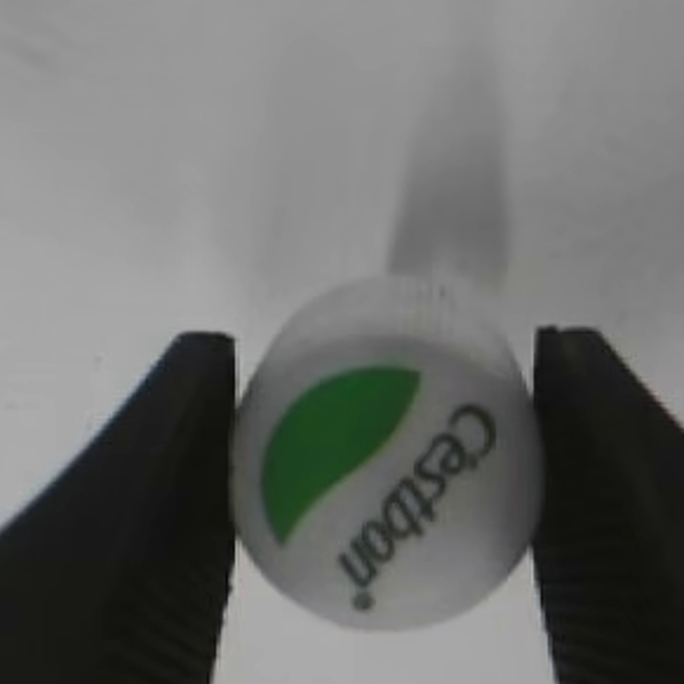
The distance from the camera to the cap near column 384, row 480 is 10.8 cm.
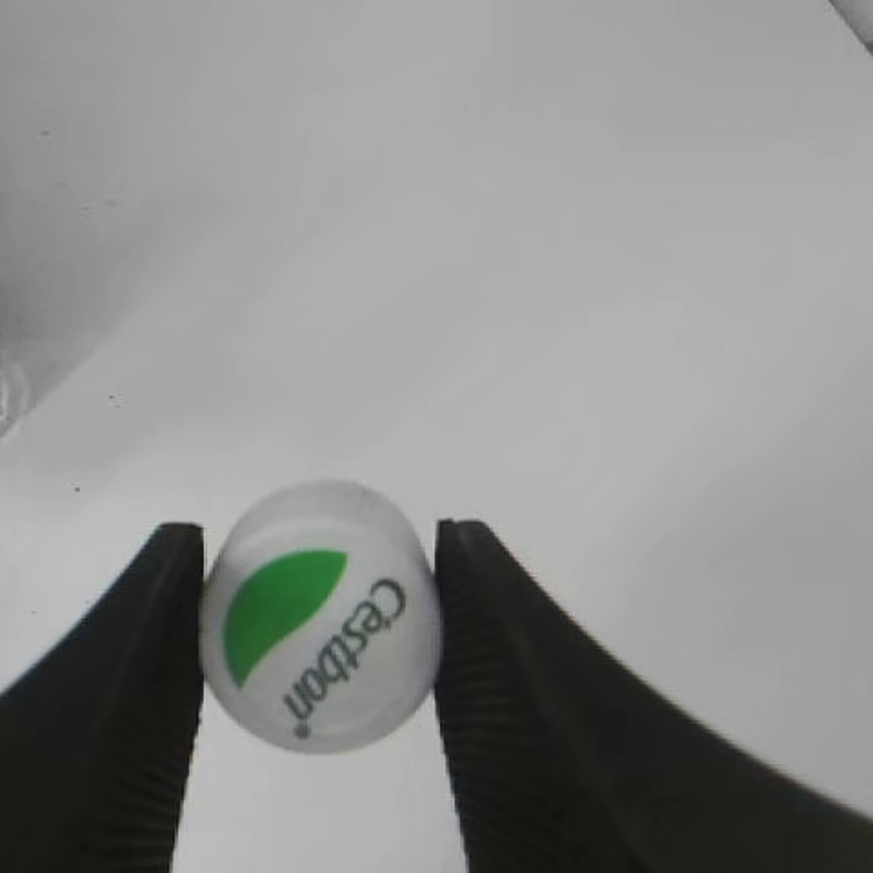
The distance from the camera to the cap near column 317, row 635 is 10.8 cm.
